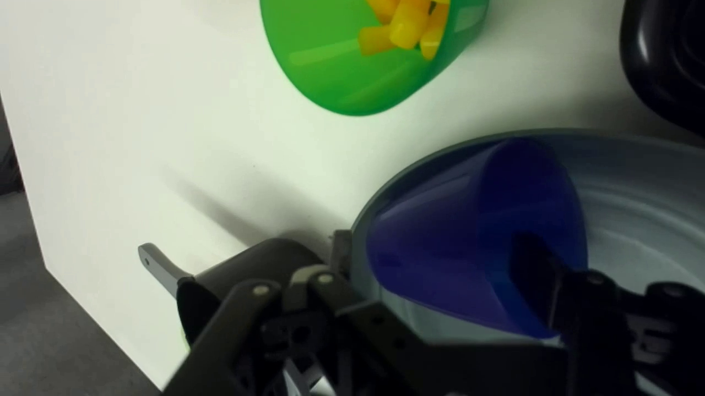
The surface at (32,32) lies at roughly 444 millimetres from the camera.
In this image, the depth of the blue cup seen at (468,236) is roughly 141 millimetres.
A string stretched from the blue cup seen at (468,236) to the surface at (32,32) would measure 534 millimetres.
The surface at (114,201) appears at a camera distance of 495 millimetres.
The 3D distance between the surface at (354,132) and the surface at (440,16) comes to 107 millimetres.
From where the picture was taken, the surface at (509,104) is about 194 millimetres away.
